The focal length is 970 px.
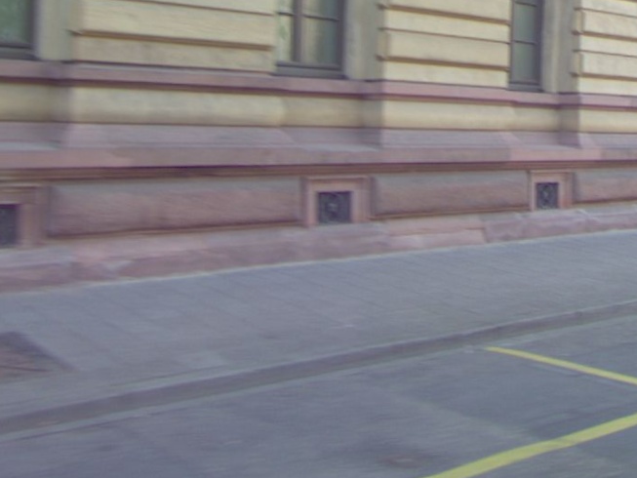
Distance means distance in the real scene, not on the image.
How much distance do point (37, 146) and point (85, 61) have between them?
2.66ft

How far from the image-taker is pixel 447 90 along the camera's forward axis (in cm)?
1071

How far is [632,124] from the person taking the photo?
13079 millimetres

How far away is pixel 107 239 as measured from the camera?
8395 mm

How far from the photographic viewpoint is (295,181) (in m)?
9.47

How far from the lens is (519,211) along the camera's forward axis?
38.1ft

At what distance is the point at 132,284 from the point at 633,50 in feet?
26.8

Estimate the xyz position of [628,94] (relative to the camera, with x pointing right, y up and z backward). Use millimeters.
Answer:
(4257, 1897, -12831)

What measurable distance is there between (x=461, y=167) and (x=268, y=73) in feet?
9.37

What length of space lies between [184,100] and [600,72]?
6.40 m

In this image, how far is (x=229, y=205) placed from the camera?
29.6ft

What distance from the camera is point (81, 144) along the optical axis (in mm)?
8029

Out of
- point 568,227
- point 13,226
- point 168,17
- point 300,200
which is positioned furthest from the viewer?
point 568,227

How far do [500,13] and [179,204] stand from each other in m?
4.79

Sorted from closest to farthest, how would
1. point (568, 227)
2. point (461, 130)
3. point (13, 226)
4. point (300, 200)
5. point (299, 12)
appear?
point (13, 226) → point (300, 200) → point (299, 12) → point (461, 130) → point (568, 227)

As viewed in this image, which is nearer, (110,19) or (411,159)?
(110,19)

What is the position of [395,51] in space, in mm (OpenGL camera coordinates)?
(836, 1955, -10296)

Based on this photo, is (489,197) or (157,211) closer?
(157,211)

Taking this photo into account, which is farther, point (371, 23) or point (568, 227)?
point (568, 227)

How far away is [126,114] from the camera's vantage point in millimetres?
8446

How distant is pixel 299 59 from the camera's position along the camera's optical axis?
402 inches

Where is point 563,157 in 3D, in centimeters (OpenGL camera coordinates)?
(310, 99, -1200)

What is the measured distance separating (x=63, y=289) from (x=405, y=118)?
13.8 ft
